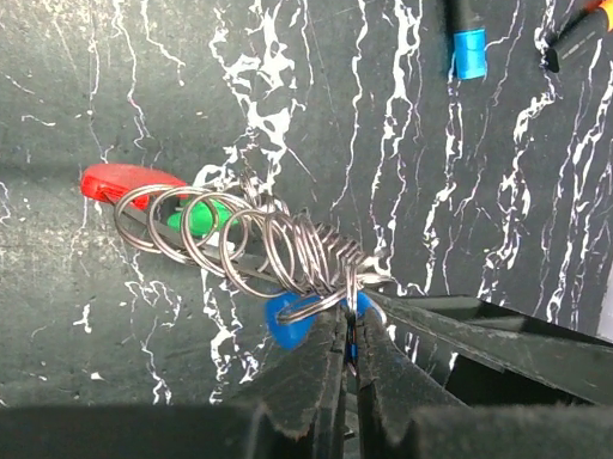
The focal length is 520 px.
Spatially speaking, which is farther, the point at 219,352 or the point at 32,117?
the point at 219,352

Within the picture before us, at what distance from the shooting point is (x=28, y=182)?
25.2 centimetres

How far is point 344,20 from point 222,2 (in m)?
0.079

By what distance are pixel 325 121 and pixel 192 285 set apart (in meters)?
0.130

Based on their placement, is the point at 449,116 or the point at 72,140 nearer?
the point at 72,140

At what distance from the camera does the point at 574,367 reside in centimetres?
15.1

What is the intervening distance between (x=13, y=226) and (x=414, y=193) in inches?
10.18

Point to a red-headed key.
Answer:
(114,183)

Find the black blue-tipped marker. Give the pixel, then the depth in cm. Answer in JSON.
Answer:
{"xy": [467, 35], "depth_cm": 36.0}

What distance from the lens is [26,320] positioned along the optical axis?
0.872ft

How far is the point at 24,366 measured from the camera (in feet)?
0.887

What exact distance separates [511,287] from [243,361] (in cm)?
29.1

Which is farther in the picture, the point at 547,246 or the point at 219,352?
the point at 547,246

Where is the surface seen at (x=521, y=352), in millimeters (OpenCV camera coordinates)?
(68, 39, 155)

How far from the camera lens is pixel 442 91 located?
380 mm

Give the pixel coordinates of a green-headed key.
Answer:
[201, 216]

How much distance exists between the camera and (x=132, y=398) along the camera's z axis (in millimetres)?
306

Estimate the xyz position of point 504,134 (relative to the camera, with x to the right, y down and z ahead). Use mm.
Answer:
(170, -81, 431)

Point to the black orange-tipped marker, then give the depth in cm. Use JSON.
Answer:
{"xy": [588, 29], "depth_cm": 43.8}

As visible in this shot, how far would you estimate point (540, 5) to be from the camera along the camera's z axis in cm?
41.7

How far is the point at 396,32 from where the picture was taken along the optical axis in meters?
0.345
